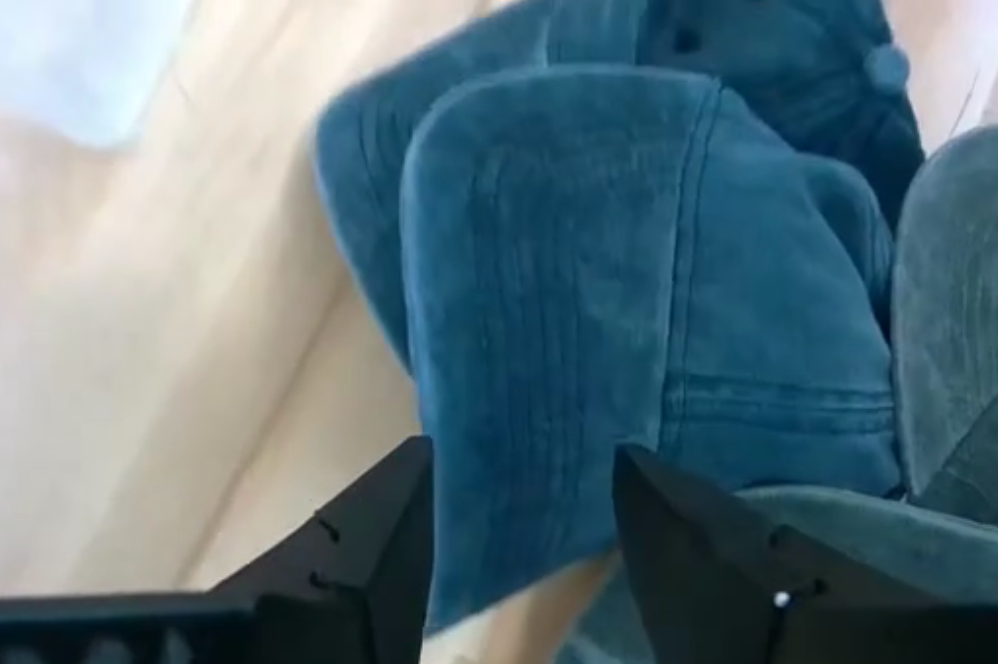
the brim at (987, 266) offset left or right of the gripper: right: 158 mm
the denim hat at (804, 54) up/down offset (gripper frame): up: 81 mm
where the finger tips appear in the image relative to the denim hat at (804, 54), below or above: below
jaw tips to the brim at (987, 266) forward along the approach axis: 110 mm
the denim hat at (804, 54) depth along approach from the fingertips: 154 mm
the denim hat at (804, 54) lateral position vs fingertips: right: 108 mm
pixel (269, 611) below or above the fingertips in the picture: below
